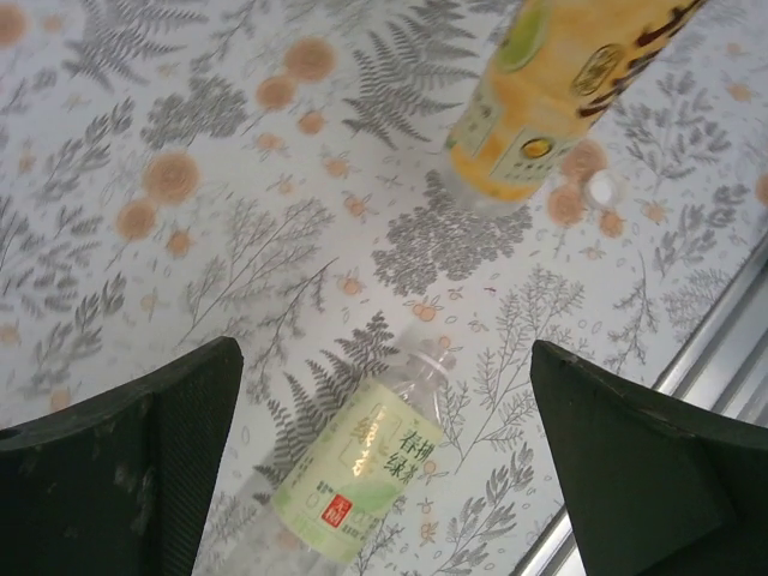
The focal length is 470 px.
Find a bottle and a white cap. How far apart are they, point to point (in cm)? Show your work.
Bottle: pixel (321, 516), depth ≈ 26.8 cm
White cap: pixel (604, 191), depth ≈ 36.6 cm
Offset across the image ≈ 29.5 cm
Depth offset = 36.6 - 26.8 = 9.8 cm
Total distance = √(offset across the image² + depth offset²) = √(29.5² + 9.8²) = 31.1 cm
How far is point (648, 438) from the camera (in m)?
0.08
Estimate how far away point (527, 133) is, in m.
0.22
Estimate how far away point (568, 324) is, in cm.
35.5
